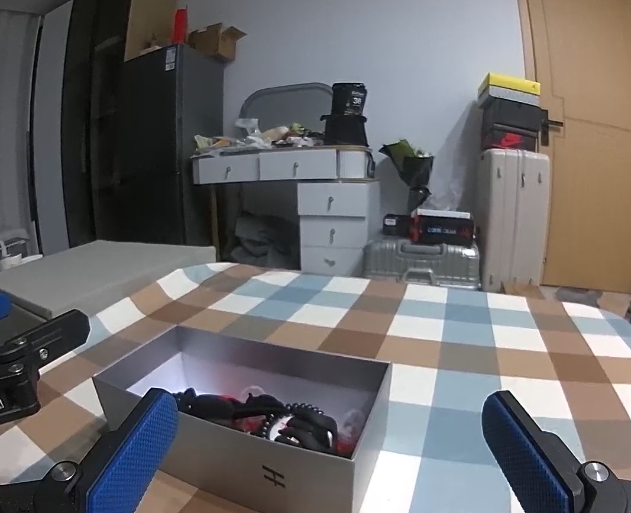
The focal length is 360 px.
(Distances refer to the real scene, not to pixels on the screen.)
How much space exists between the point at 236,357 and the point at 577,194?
2.18m

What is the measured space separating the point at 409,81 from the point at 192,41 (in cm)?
143.7

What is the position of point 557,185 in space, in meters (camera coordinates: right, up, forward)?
(1.381, 0.439, 1.742)

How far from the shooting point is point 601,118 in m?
1.54

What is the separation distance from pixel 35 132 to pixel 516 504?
354.1 cm

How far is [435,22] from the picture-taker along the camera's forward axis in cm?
173.4

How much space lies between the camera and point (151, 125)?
1887 millimetres

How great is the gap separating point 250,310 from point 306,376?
0.26 metres

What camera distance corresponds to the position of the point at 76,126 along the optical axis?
217.9cm

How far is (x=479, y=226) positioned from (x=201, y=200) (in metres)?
1.53

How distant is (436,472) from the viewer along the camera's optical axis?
199 millimetres

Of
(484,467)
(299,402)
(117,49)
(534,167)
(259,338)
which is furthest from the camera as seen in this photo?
(117,49)

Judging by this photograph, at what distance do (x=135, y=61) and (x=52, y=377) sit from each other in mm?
2196

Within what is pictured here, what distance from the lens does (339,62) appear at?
1967 mm

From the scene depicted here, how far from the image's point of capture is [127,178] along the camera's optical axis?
204.2cm

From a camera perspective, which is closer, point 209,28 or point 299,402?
point 299,402

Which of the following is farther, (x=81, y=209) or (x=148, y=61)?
(x=81, y=209)

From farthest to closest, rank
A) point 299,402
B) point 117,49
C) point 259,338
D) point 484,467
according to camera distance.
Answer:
1. point 117,49
2. point 259,338
3. point 299,402
4. point 484,467

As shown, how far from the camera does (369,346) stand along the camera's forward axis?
383 millimetres

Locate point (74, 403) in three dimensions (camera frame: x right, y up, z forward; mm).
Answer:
(-226, -130, 265)

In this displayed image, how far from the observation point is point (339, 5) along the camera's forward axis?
1873 millimetres

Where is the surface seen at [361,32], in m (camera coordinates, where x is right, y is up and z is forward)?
(0.257, 1.353, 1.881)

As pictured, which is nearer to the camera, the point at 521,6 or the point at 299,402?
the point at 299,402
